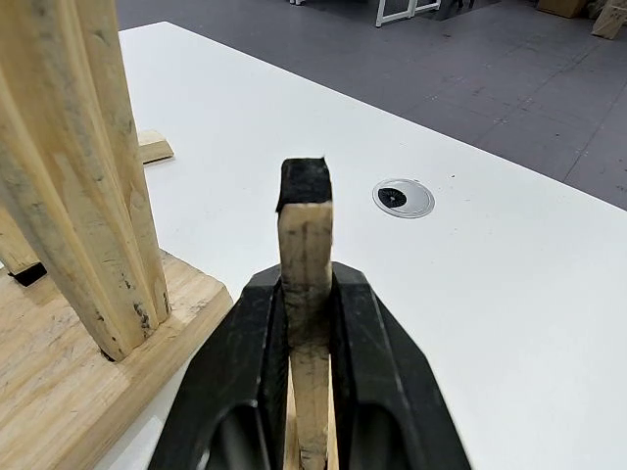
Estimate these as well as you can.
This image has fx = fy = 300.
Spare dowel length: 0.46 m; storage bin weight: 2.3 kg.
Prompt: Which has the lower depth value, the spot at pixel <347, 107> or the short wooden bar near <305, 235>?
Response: I'd say the short wooden bar near <305, 235>.

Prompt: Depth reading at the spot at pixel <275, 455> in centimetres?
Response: Maybe 6.0 centimetres.

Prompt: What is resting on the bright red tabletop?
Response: The tabletop is actually white, and wooden pieces are resting on it.

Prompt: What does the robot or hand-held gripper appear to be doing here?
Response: It seems to be gripping a wooden stick with a black tip, perhaps to place it on or take it from a wooden structure.

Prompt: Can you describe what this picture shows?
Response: A black gripper holds a black-tipped wooden stick over a white table with a round grommet, beside a wooden structure on the left, with a grey floor beyond.

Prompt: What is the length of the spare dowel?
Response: The spare dowel is 0.46 m long.

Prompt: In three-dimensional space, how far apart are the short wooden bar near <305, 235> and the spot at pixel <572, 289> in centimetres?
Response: roughly 26.6 centimetres

